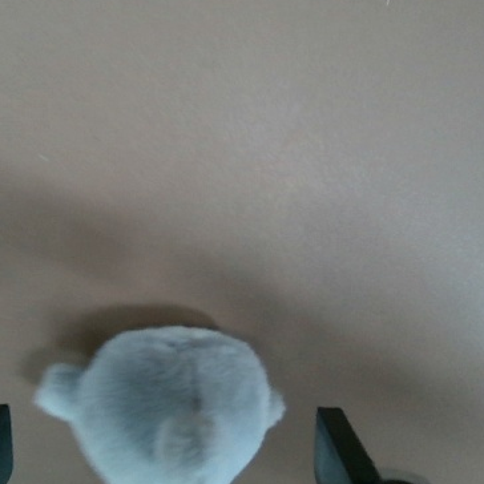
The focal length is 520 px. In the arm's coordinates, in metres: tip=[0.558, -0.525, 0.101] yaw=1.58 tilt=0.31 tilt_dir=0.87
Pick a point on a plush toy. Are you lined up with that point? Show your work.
Plush toy: at (172, 408)
Spot straight below the gripper: (135, 339)
Error right in the image: about 0.011 m
Error up in the image: about -0.019 m
Image right, in the arm's axes = (cos(yaw), sin(yaw)) = (cos(1.58), sin(1.58)) = (-0.009, 1.000)
Image up, in the arm's axes = (-sin(yaw), cos(yaw)) = (-1.000, -0.009)
Move = error right * image right + error up * image up = 0.011 * (-0.009, 1.000) + (-0.019) * (-1.000, -0.009) = (0.019, 0.011) m
New position = tip + move = (0.558, -0.525) + (0.019, 0.011) = (0.577, -0.514) m
Length of the move = sqrt(0.019^2 + 0.011^2) = 0.022 m
Lined up (within 0.02 m)? 0.022 >= 0.02, so no
